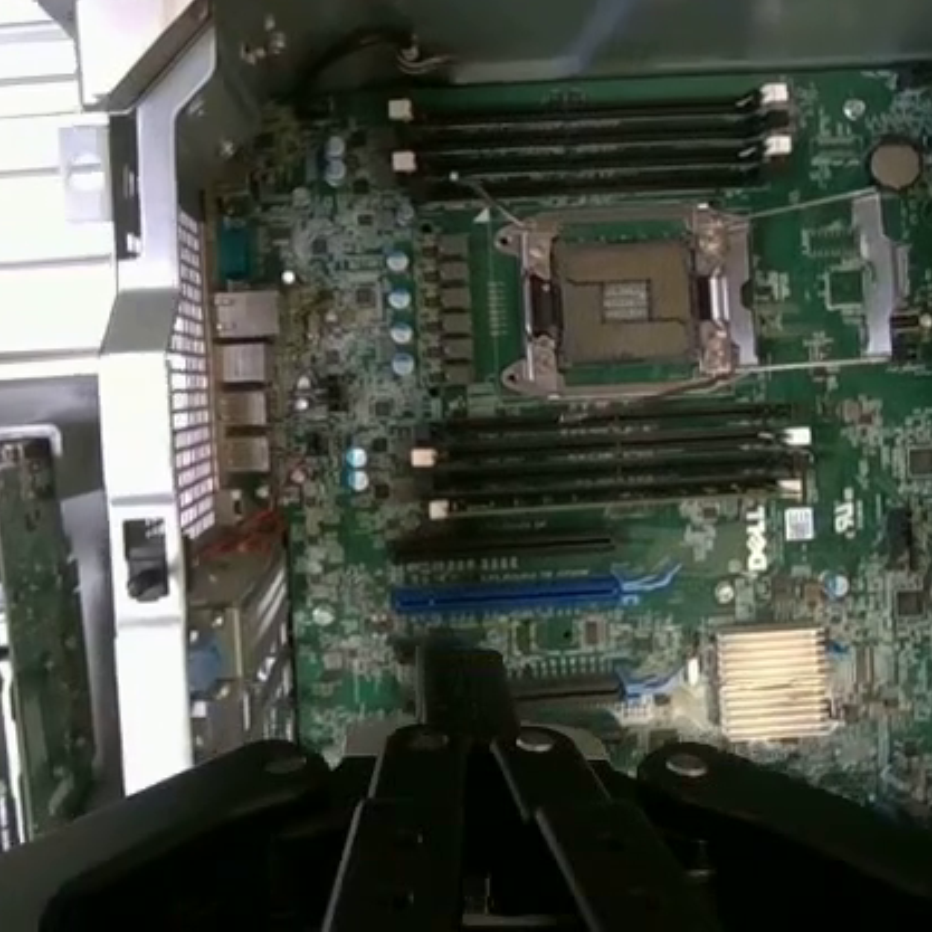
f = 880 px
<question>Which vertical rule-of-thirds line is the motherboard @ 843,419 farther from: left or right?</question>
<answer>Left.</answer>
<question>In a list sorted by increasing x-coordinate, would an object exactly at the image centre come before or after the heatsink?</question>
<answer>Before.</answer>
